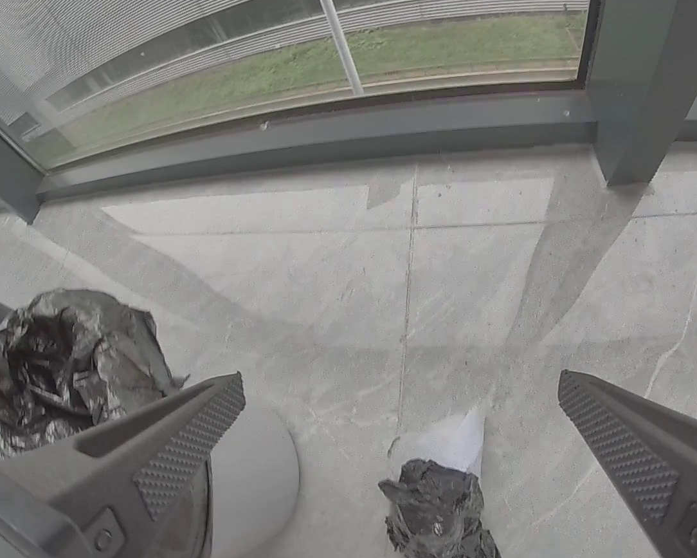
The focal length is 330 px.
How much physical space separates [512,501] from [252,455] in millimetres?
272

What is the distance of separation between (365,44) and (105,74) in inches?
19.49

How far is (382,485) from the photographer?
10.29 inches

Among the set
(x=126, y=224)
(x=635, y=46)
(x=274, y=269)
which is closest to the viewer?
(x=635, y=46)

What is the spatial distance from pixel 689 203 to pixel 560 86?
9.63 inches

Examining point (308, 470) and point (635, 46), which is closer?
point (635, 46)

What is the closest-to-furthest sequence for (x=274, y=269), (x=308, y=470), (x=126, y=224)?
(x=308, y=470), (x=274, y=269), (x=126, y=224)

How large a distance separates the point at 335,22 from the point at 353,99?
0.429 feet

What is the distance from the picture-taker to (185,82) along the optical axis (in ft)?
1.587

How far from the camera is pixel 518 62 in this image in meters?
0.354

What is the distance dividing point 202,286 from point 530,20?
582mm

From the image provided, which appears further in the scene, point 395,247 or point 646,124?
point 395,247

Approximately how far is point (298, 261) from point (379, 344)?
0.520 feet

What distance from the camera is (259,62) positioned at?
432mm

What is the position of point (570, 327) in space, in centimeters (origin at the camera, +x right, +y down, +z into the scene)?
(22.8, 6.0, 30.7)

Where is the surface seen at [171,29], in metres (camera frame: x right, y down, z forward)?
(-0.282, -0.354, 0.389)

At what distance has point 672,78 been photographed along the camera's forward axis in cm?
18.2

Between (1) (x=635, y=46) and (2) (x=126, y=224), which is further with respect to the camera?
(2) (x=126, y=224)

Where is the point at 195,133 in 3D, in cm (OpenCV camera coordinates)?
(-30.7, -27.0, 59.2)

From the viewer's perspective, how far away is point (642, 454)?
0.052 meters

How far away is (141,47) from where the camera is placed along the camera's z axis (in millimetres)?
421

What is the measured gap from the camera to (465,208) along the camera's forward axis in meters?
0.402

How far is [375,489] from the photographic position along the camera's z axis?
1.045 ft
